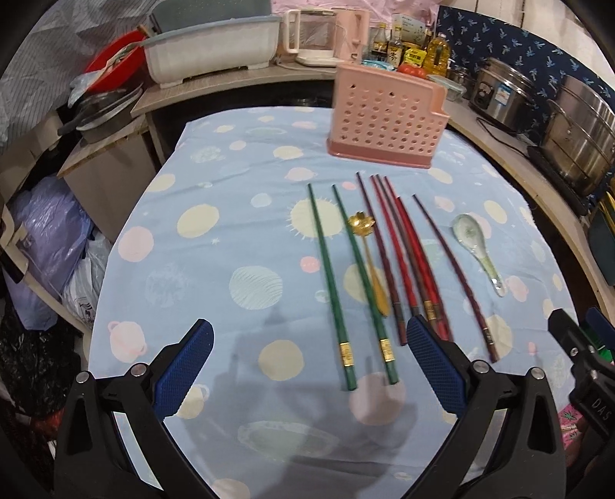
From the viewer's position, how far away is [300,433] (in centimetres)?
13.7

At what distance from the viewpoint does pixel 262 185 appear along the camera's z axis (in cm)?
29.5

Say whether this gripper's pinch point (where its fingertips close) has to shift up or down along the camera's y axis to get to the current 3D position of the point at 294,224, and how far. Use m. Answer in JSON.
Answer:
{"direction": "up", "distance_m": 0.062}

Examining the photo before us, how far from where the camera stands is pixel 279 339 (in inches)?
7.19

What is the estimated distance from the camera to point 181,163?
327 mm

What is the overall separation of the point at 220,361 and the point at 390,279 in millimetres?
172

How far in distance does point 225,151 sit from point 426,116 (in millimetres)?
322

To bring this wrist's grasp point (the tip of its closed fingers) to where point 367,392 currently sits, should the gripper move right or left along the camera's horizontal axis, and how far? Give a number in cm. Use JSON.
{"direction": "right", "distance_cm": 4.7}

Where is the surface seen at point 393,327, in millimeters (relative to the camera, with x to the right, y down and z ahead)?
(76, 70, 194)

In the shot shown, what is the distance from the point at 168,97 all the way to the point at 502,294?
741 mm

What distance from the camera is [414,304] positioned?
20.3cm

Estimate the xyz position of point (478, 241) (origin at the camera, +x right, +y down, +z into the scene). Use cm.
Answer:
(22.2, -1.0, 25.1)

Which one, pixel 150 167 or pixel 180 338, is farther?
pixel 150 167

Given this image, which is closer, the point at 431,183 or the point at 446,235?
the point at 446,235

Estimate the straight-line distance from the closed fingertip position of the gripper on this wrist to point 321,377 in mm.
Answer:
75

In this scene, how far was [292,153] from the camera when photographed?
0.35m

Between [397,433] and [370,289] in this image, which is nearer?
[397,433]

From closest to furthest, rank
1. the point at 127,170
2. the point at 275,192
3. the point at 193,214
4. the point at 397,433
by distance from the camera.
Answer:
the point at 397,433 < the point at 193,214 < the point at 275,192 < the point at 127,170

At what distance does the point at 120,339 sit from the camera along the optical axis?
15.9 centimetres

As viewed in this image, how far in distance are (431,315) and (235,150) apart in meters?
0.36

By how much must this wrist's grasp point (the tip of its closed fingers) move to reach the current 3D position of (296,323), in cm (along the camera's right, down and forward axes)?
(-1.0, 2.8, 6.2)

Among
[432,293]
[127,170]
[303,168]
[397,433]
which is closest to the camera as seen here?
[397,433]

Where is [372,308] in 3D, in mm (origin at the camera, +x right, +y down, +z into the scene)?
(58, 53, 201)

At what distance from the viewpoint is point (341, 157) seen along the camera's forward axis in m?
0.35

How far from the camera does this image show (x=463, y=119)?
0.52 m

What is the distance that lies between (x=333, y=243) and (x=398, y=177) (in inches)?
6.81

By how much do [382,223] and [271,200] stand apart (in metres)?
0.14
